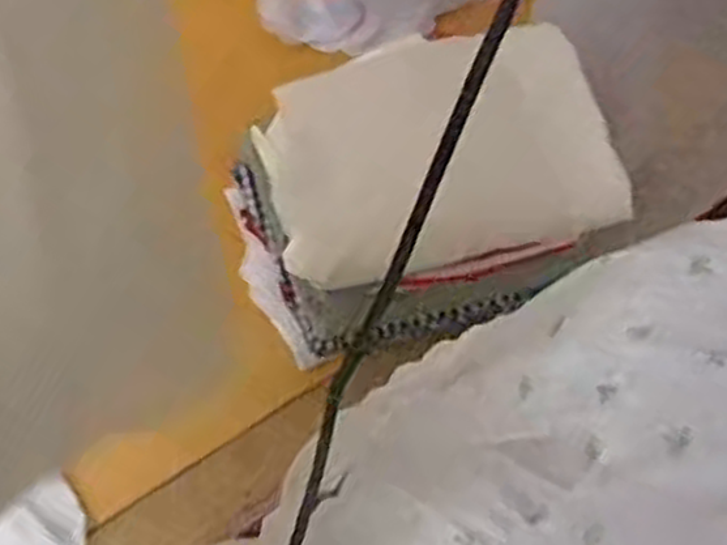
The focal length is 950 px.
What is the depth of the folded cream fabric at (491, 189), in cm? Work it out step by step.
Endpoints: (270, 185), (604, 116)
Actual size: about 28.1 cm
Apparent size = sqrt((604 - 270)^2 + (185 - 116)^2) = 341 px
Distance from the camera = focal length * actual size / apparent size = 950 * 28.1 / 341 = 78.3 cm
